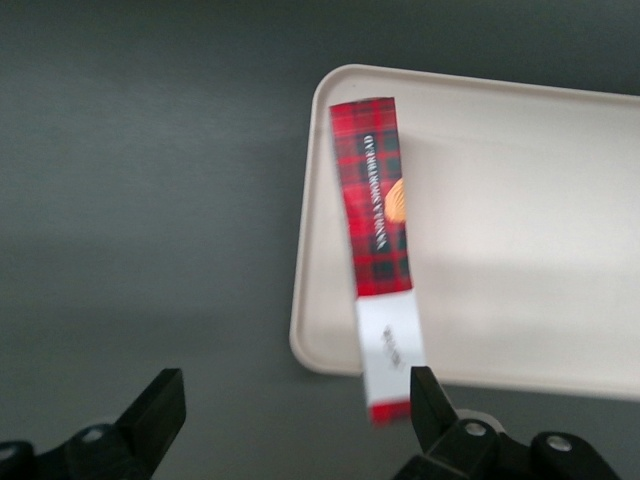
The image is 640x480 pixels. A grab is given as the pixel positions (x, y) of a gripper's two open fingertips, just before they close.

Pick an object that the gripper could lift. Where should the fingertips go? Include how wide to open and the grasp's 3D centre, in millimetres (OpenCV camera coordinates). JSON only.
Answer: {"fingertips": [[332, 267], [416, 254]], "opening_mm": 60, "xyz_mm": [37, 11, 275]}

